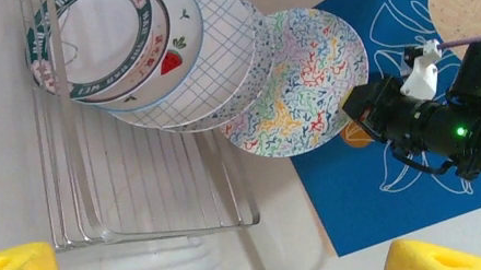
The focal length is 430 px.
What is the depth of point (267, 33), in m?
0.638
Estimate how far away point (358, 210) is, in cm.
74.3
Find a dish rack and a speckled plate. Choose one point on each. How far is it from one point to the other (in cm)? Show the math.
Dish rack: at (121, 183), depth ~ 60.2 cm
Speckled plate: at (320, 60), depth ~ 59.5 cm
Difference in the image plane ~ 32.5 cm
Depth difference = 60.2 - 59.5 = 0.7 cm
Total distance = sqrt(difference in the image plane**2 + depth difference**2) = sqrt(32.5**2 + 0.7**2) = 32.5 cm
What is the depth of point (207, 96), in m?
0.589
